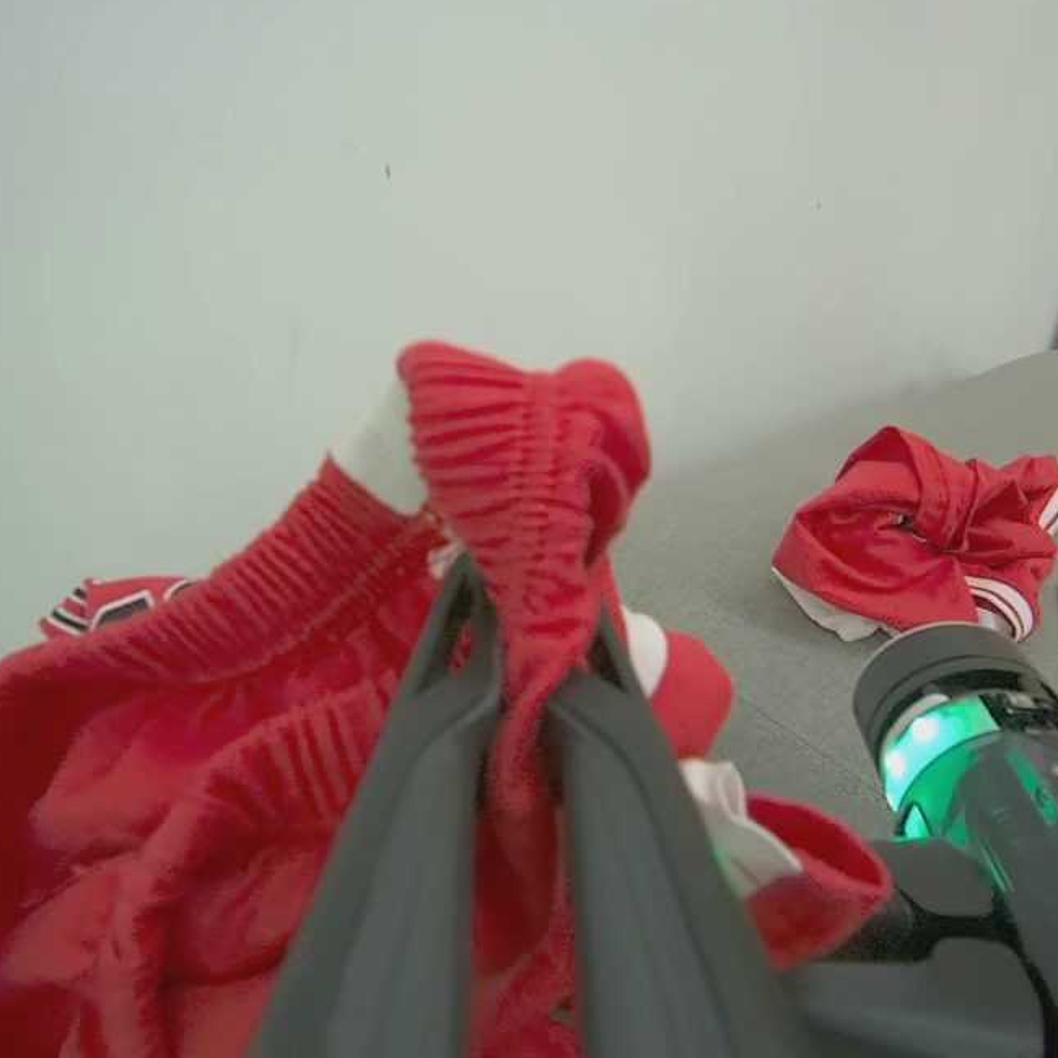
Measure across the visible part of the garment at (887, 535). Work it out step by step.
Actual size ≈ 16.2 cm
Edges: (792, 518), (1051, 566)
Size in the image = √((1051 − 792)² + (566 − 518)²) = 263 px
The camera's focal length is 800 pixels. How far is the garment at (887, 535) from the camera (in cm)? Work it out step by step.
Depth = focal length × actual size ÷ size in the image = 800 × 16.2 ÷ 263 = 49.3 cm
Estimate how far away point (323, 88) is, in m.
0.54
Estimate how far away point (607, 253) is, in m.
0.74
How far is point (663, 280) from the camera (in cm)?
79.1
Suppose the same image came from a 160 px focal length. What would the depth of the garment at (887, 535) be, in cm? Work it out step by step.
Depth = focal length × actual size ÷ size in the image = 160 × 16.2 ÷ 263 = 9.9 cm
